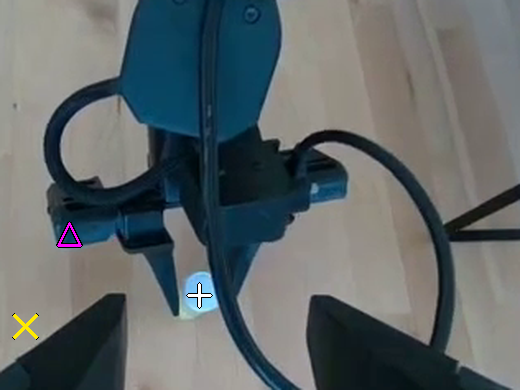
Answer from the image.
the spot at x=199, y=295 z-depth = 356 mm
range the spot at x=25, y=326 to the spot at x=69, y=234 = 137 mm
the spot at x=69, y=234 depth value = 276 mm
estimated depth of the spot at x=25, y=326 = 366 mm
